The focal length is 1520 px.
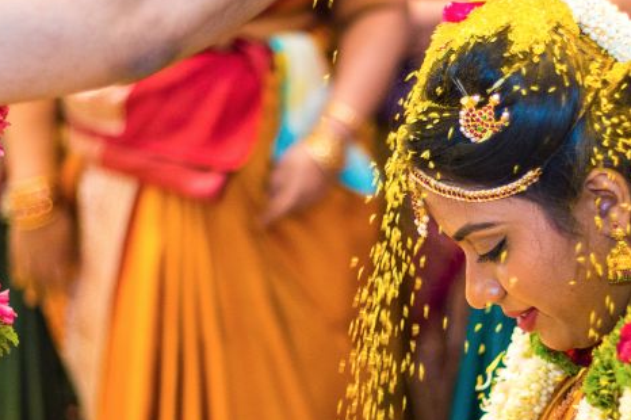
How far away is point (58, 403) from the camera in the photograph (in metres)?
4.50

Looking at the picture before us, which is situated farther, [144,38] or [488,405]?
[488,405]

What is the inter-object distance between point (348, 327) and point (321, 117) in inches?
22.9

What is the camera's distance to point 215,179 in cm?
400

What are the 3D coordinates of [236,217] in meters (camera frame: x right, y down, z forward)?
(-0.21, 0.02, 4.06)

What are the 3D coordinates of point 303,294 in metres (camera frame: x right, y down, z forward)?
(-0.03, 0.23, 4.11)

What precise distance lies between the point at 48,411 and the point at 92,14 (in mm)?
2916

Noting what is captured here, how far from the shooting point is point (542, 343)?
236cm

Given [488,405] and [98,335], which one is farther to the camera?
[98,335]

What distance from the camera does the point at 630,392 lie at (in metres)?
2.04

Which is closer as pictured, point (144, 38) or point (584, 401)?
point (144, 38)

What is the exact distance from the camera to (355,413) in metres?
4.21

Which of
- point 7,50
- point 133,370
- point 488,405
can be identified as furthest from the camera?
point 133,370

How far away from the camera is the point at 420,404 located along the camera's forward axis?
14.3 ft

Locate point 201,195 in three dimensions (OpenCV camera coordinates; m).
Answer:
(-0.30, -0.04, 4.00)

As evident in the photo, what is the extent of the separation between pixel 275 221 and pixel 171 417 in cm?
59

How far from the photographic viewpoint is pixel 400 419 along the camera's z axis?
14.4 feet

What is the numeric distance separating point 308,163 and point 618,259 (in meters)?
1.91

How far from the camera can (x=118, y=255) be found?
4090mm

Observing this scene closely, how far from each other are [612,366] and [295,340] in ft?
6.77

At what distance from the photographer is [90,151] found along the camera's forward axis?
13.5 feet

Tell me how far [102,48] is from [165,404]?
2372 mm

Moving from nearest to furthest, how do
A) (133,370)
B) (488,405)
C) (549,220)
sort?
(549,220), (488,405), (133,370)
